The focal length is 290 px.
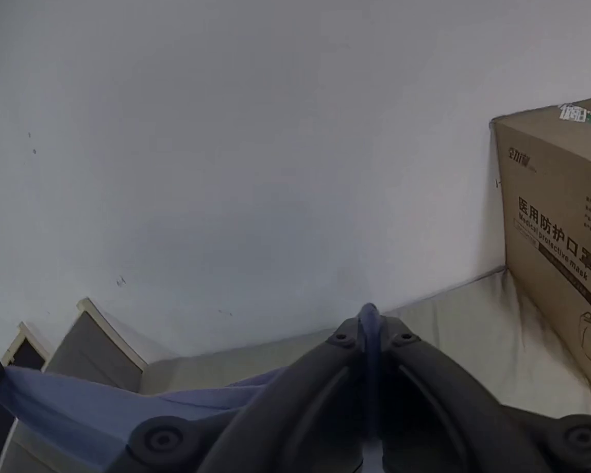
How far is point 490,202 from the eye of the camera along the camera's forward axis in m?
0.687

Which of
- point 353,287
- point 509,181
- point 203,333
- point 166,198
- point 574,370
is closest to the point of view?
point 574,370

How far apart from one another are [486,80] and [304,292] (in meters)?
0.773

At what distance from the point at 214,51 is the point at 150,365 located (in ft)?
3.969

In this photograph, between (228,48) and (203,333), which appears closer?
(228,48)

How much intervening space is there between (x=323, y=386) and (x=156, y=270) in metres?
0.942

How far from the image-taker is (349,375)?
0.268ft

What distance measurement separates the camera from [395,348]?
0.270 feet

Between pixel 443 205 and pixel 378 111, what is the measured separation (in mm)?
312

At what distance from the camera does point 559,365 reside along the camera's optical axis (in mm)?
445

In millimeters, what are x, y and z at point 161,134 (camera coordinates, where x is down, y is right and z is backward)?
(-241, -353, -677)

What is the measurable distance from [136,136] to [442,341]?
3.186 feet

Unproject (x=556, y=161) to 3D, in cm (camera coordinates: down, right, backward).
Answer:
(-12.9, 47.5, -37.4)

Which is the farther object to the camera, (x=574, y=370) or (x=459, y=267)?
(x=459, y=267)

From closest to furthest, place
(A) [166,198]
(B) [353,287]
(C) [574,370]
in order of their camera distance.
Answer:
(C) [574,370] → (A) [166,198] → (B) [353,287]

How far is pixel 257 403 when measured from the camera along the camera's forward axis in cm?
6.7

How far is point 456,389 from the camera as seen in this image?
60mm

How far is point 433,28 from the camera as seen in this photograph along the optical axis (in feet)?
1.577

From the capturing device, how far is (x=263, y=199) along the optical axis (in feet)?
2.425

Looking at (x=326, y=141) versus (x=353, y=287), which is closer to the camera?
(x=326, y=141)

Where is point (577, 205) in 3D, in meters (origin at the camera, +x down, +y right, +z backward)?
(-0.041, 0.491, -0.345)

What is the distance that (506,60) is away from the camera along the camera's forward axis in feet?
1.583

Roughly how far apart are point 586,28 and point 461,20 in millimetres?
427
